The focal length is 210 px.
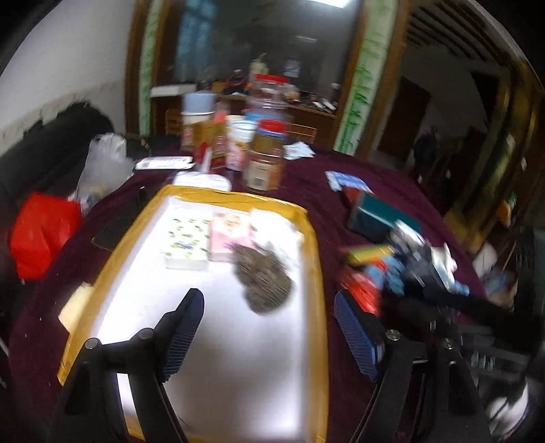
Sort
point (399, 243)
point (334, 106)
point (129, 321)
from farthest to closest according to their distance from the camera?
point (334, 106) → point (399, 243) → point (129, 321)

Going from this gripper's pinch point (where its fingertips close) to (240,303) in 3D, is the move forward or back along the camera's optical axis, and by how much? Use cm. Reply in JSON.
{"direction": "forward", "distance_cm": 9.0}

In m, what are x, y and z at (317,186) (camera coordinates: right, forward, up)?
(0.112, 0.468, 0.113)

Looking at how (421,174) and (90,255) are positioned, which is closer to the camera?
(90,255)

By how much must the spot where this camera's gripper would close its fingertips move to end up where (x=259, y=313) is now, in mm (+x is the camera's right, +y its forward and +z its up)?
(-10, 85, -50)

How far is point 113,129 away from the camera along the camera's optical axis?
0.984 metres

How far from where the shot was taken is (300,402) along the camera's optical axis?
0.490ft

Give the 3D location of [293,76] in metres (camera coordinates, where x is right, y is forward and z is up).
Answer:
(0.152, 1.047, 1.011)

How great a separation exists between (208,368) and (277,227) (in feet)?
0.635

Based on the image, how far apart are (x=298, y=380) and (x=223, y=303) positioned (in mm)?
113

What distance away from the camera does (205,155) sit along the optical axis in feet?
1.284

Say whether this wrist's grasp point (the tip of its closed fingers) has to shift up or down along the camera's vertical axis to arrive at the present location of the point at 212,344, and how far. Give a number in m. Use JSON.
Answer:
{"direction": "down", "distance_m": 0.072}

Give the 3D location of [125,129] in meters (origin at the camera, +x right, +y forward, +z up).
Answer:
(-1.124, 1.199, 0.828)

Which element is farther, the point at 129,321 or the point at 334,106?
the point at 334,106

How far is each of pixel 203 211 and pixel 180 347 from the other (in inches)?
9.32

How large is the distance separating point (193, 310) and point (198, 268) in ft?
0.488

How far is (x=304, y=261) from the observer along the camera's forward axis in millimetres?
262

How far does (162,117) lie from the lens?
3.641 feet

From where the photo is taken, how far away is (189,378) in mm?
149

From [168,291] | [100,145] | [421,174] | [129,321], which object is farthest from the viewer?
[421,174]

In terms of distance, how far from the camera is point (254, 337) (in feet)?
0.639

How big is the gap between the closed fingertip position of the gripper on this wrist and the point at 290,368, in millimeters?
109

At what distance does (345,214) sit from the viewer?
40.4 centimetres

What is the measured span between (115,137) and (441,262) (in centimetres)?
134.9

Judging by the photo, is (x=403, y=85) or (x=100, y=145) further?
(x=403, y=85)

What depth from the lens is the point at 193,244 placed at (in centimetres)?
24.1

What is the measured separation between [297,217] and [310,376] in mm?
218
